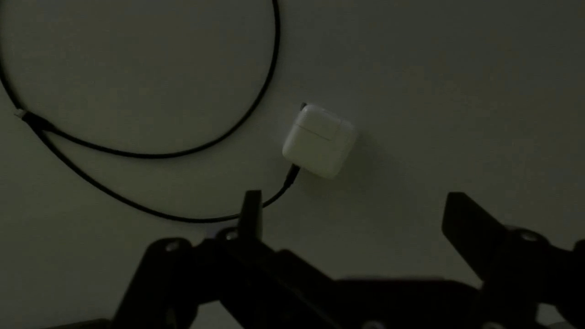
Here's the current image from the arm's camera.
Input: Guess how far the white plug is from the lens. [millimetres]
Output: 242 mm
Input: How wide is the white plug from the gripper's point of view, in millimetres?
Output: 45 mm
